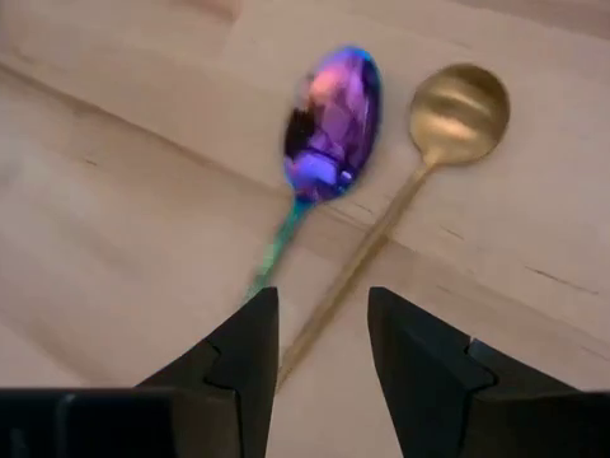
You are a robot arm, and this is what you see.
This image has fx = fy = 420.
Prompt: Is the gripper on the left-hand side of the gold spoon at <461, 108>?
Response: Yes.

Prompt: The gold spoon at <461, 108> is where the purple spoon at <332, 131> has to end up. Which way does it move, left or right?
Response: Right.

